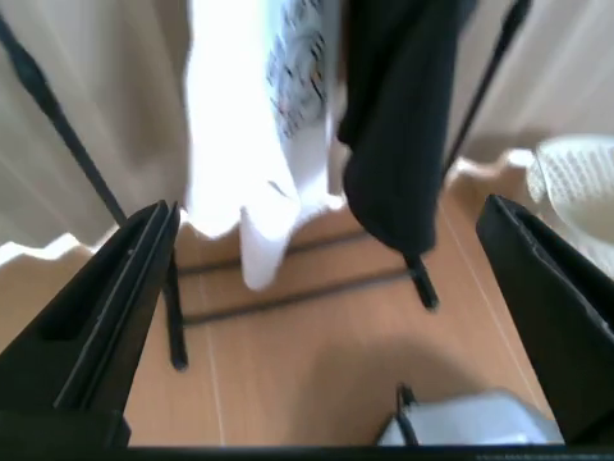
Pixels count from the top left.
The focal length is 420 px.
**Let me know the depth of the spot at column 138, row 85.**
2.9 ft.

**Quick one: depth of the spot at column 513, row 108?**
4.4 ft.

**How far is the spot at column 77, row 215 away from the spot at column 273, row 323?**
2.3 ft.

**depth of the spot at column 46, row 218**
4.2 ft.

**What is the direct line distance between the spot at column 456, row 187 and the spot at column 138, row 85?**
3.5 ft.

